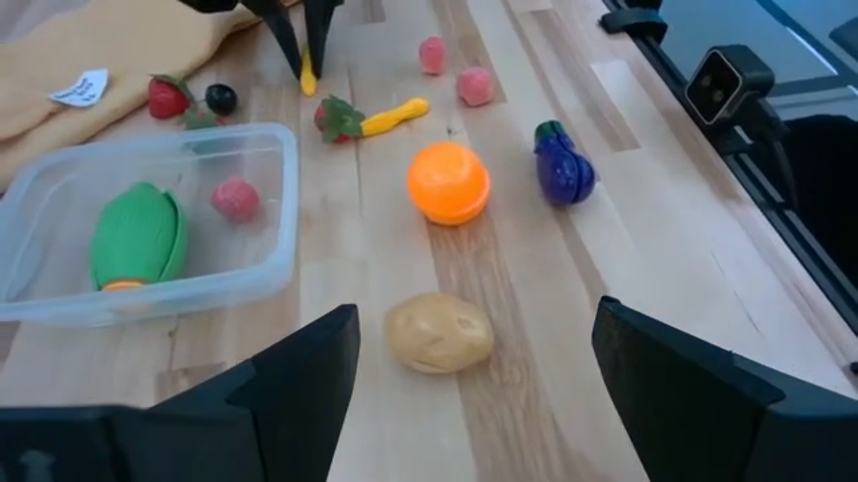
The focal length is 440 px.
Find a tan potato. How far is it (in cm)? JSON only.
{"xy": [439, 334], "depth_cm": 22.4}
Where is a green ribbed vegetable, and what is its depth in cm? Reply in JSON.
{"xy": [138, 252], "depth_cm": 24.5}
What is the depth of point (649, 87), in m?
0.38
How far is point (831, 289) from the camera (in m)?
0.27
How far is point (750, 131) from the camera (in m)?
0.31
